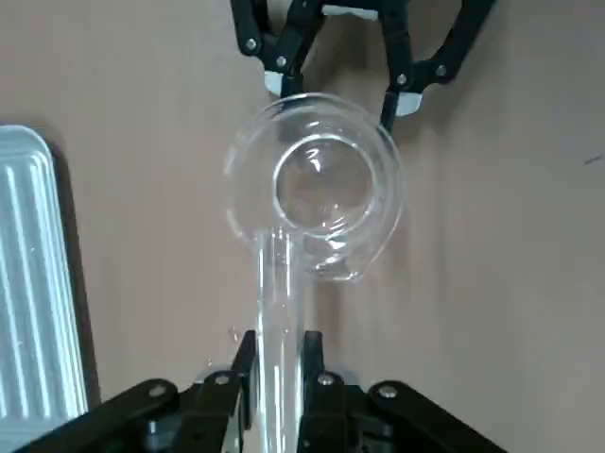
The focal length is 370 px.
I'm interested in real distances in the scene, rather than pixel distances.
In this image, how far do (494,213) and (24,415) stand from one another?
15.24 inches

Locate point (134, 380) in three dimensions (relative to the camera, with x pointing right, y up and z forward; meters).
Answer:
(-0.132, -0.117, 0.284)

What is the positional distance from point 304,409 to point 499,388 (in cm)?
22.1

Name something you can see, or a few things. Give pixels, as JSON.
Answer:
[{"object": "slim clear glass test tube", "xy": [276, 312]}]

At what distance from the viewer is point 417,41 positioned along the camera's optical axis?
0.231 metres

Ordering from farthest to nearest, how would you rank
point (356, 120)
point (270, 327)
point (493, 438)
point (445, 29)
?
point (493, 438) > point (445, 29) > point (356, 120) > point (270, 327)

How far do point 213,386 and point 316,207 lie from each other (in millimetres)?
158

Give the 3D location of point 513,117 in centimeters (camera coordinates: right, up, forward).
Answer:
(13.2, 7.2, 23.0)

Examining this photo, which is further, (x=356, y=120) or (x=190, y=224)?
(x=190, y=224)

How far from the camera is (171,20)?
0.246m

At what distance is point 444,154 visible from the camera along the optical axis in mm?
237

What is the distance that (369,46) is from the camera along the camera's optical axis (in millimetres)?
234

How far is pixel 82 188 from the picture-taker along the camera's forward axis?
0.878 ft

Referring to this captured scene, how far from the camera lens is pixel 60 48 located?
25.6 cm

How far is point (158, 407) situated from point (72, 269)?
22.5cm

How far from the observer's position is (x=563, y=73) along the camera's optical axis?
0.223 m

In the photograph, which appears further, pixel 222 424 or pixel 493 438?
pixel 493 438

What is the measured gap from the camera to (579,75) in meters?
0.223
